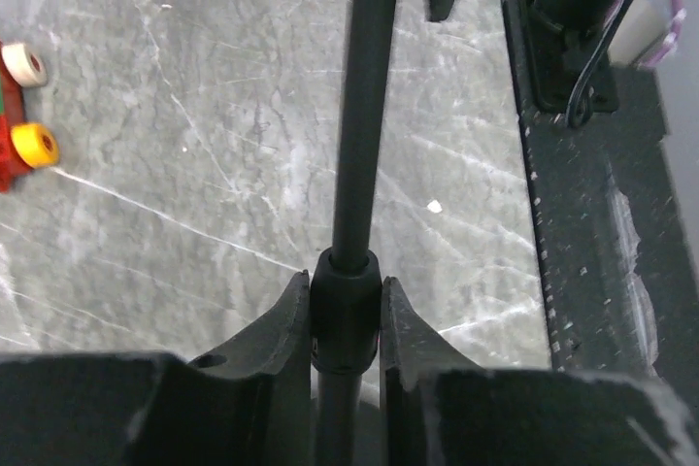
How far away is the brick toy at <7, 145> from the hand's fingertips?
9.9 in.
